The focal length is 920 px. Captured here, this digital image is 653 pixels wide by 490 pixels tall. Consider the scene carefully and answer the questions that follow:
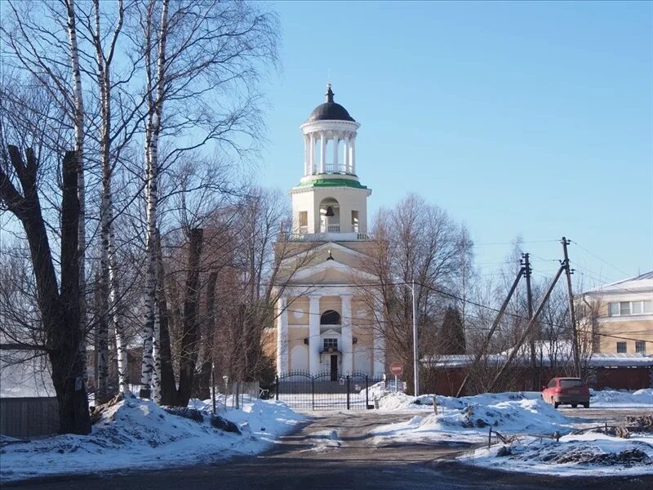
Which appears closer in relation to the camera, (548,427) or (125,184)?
(125,184)

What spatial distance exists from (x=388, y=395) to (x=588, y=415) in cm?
1042

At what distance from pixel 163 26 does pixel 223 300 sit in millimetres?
12979

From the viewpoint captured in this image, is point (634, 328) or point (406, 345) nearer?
point (406, 345)

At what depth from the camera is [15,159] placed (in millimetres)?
16453

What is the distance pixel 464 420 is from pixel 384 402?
16.5 metres

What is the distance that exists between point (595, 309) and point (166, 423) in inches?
2149

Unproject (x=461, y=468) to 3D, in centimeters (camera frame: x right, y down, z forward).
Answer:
(240, 396, 1634)

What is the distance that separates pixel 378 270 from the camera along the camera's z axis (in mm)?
55344

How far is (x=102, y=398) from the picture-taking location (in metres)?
20.1

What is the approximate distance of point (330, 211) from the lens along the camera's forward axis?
69.9 m

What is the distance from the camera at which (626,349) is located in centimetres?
7381

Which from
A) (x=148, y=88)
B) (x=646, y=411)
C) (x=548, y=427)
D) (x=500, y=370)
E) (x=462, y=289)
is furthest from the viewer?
(x=462, y=289)

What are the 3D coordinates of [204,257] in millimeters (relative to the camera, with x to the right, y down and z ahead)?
(-3629, 376, 27406)

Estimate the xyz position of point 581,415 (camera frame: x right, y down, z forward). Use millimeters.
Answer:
(10293, 6868, 37188)

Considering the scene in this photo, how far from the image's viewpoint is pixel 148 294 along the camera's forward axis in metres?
20.4

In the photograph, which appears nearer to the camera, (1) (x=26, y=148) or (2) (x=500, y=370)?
(1) (x=26, y=148)

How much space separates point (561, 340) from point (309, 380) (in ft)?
54.1

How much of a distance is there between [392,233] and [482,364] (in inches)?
430

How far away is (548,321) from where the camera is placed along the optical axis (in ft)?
189

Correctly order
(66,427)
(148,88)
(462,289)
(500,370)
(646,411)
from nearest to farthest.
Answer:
1. (66,427)
2. (148,88)
3. (646,411)
4. (500,370)
5. (462,289)

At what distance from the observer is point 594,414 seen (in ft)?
123

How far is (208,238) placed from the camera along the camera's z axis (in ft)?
88.9
